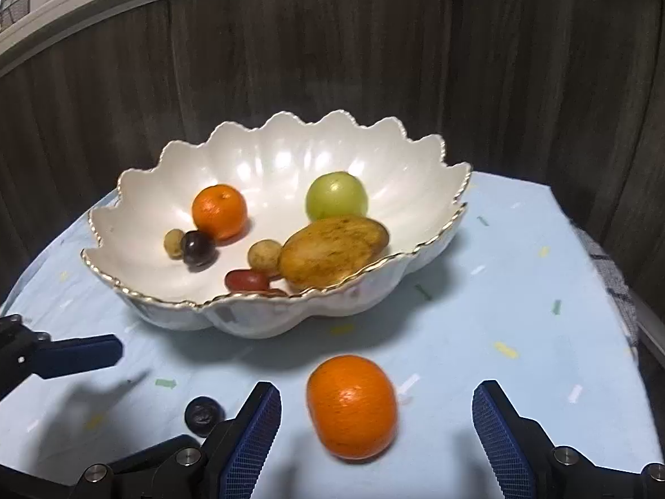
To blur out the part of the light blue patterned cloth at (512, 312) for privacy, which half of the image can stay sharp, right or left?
left
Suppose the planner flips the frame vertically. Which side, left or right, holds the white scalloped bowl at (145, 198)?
left
